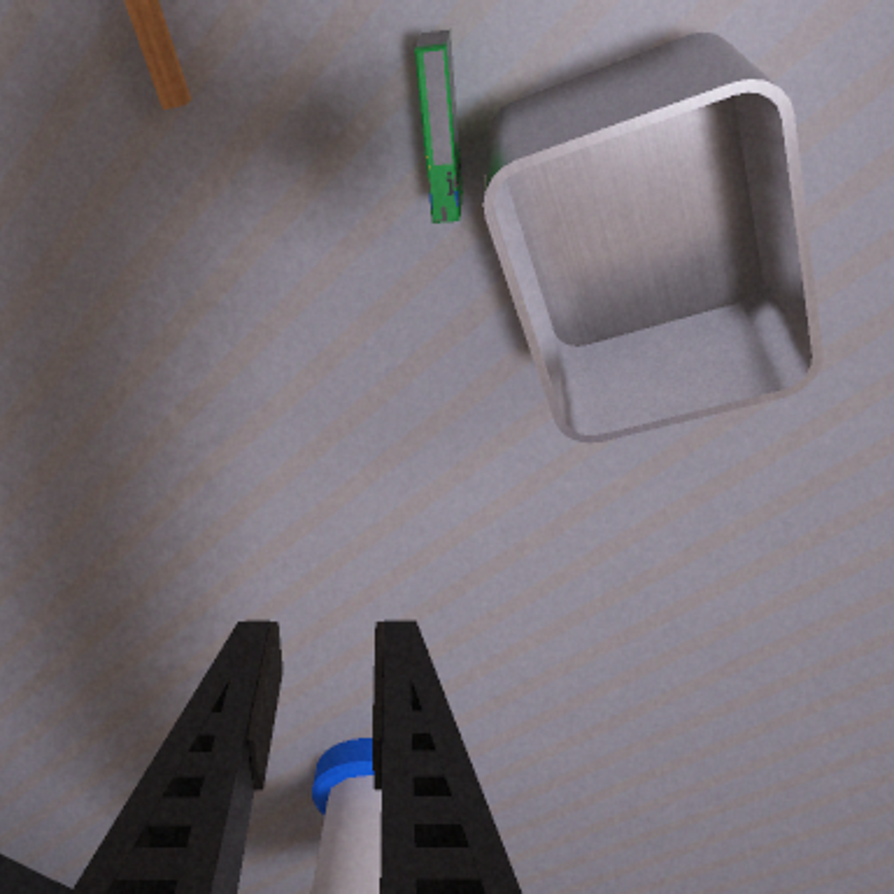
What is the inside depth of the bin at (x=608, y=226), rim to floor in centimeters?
6.5
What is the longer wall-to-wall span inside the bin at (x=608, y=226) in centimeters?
9.9
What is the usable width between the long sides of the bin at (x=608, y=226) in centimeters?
8.2
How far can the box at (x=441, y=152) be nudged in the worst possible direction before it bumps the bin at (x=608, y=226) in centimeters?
1.0
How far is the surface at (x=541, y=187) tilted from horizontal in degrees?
0
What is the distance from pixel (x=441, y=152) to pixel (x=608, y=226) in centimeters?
7.7
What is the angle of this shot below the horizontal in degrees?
54
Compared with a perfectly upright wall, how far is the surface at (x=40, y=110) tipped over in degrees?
90
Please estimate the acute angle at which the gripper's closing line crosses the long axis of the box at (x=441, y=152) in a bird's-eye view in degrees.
83
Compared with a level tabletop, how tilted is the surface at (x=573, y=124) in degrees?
90
